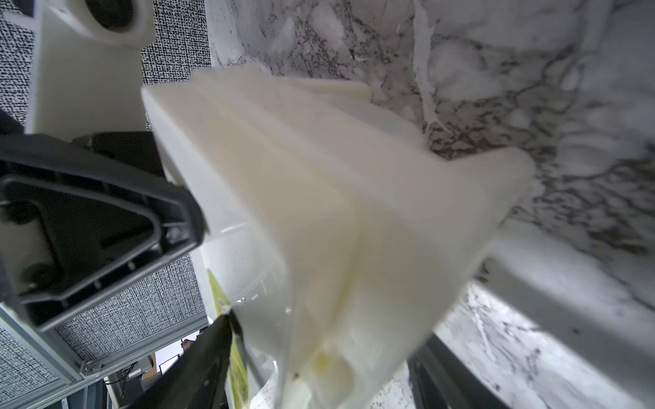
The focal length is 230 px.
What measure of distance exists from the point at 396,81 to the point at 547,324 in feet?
0.33

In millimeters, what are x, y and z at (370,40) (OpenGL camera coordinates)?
(24, 71, -109)

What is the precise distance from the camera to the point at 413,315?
7.7cm

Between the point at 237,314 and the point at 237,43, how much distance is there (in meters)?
0.26

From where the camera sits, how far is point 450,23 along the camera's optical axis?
8.1 cm

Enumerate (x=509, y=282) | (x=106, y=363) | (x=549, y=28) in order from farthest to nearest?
(x=106, y=363) → (x=509, y=282) → (x=549, y=28)

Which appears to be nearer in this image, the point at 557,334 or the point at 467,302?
the point at 557,334

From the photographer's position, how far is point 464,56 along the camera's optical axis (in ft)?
0.26

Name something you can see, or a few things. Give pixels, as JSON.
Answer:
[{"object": "closed dispenser", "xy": [337, 212]}]

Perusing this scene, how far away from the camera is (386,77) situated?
10.7 cm

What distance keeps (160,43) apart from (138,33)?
0.38 m

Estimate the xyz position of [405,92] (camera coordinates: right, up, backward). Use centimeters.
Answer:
(3.7, 4.4, -10.0)

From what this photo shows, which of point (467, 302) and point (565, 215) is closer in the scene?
point (565, 215)

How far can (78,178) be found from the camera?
7.8cm

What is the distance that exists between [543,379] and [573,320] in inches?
1.03

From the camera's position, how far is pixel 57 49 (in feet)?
0.30

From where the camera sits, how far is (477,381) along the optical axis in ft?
0.20

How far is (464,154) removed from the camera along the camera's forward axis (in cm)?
8.7
